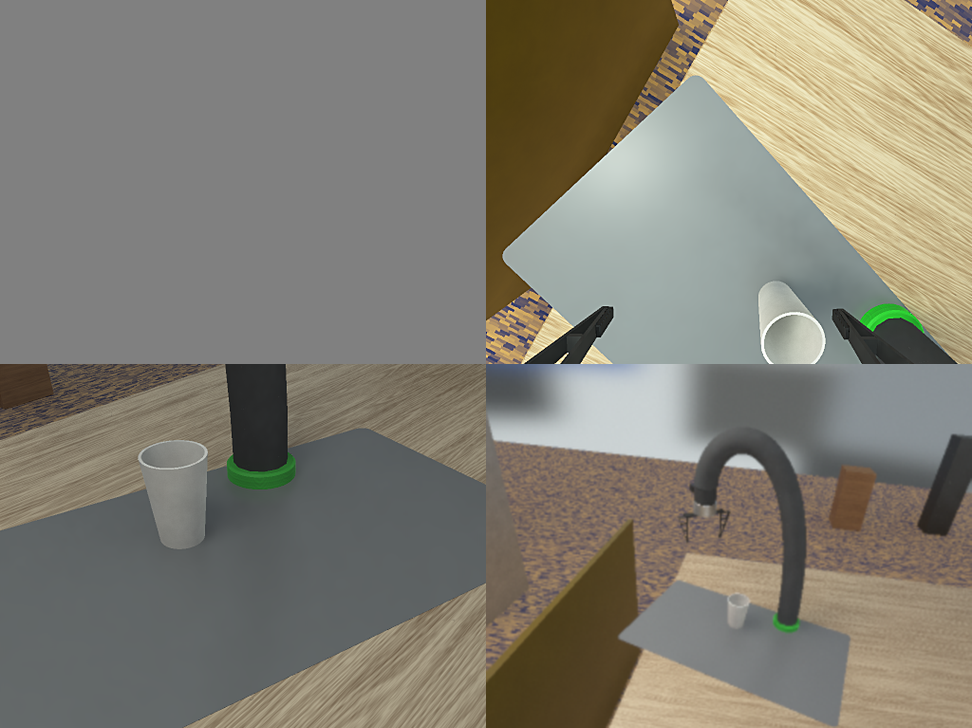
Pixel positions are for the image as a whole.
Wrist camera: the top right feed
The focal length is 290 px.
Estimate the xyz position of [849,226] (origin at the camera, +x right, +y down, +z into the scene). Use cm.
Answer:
(16.9, 6.2, 41.2)

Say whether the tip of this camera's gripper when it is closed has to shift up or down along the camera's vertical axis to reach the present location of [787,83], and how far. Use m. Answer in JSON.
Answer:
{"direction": "up", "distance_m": 0.193}

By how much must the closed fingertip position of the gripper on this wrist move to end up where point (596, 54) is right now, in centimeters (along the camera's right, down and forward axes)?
(-28.7, -34.2, 50.4)

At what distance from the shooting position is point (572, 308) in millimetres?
408

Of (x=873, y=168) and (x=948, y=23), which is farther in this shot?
(x=948, y=23)

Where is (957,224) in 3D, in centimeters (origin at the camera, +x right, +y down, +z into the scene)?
(32.4, 6.0, 41.8)

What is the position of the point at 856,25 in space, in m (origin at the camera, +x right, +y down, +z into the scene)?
(0.166, -0.205, 0.384)

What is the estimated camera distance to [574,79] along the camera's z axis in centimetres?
62.1

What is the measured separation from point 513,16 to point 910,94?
0.551 metres

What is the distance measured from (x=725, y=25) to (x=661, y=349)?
0.450 meters

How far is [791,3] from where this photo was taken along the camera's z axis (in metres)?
0.378

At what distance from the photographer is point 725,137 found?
39.2 centimetres

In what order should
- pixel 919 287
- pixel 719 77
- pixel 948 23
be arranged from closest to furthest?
pixel 719 77, pixel 919 287, pixel 948 23

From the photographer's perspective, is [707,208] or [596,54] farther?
[596,54]

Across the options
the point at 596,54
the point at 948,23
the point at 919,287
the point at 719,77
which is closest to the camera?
the point at 719,77

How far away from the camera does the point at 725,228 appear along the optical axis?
0.405m

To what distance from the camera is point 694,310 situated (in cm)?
41.6

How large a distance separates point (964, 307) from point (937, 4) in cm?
108.8

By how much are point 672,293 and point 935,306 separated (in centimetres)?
38.1

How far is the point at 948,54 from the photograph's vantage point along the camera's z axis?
1.287 feet

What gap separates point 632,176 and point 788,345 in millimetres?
289

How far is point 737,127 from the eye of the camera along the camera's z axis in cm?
39.1

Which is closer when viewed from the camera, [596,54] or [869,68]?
[869,68]

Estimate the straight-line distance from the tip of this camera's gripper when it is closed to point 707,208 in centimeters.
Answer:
26.3

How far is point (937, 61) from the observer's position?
393mm

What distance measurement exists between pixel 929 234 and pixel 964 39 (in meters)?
1.032

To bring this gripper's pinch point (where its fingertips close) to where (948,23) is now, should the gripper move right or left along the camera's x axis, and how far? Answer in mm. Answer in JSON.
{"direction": "right", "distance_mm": 785}
